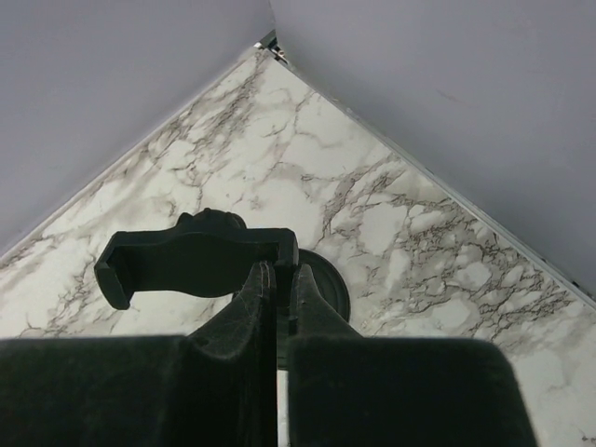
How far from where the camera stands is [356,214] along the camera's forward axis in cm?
37.0

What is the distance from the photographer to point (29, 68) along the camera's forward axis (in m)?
0.318

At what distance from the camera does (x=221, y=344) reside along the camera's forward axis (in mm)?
72

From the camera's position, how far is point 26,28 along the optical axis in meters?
0.297

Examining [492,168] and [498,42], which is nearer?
[498,42]

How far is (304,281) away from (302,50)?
40.6cm

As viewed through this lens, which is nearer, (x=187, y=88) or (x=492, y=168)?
(x=492, y=168)

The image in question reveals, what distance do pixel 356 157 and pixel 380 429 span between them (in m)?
0.377

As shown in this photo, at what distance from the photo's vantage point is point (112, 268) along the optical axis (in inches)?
5.33

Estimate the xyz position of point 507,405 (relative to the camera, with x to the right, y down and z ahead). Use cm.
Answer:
(1.8, 1.5, 3.1)

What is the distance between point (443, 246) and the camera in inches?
13.67

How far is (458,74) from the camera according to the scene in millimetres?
286

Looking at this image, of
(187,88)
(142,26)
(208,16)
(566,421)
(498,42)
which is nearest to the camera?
(498,42)

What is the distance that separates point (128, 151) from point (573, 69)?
435 mm

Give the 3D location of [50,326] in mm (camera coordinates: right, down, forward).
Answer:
(-263, 105, 378)

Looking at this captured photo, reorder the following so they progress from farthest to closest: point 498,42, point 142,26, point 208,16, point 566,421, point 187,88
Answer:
point 187,88
point 208,16
point 142,26
point 566,421
point 498,42

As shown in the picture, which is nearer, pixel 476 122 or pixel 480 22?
pixel 480 22

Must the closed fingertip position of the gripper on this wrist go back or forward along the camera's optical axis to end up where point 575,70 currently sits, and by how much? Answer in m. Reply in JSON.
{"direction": "forward", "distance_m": 0.064}

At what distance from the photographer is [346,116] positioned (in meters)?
0.411

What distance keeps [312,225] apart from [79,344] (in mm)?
341

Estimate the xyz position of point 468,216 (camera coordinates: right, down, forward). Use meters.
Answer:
(0.163, -0.009, 0.354)

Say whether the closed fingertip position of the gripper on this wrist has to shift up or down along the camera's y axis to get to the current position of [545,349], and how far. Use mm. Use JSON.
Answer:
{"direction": "down", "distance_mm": 85}

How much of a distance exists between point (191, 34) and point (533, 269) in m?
0.426

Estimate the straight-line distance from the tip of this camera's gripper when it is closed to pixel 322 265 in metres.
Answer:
0.196

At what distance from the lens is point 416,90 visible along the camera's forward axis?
0.340 metres

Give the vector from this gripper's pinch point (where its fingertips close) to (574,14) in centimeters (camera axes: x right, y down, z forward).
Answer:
(15.2, -13.3, 4.5)

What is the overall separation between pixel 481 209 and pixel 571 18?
19.0 centimetres
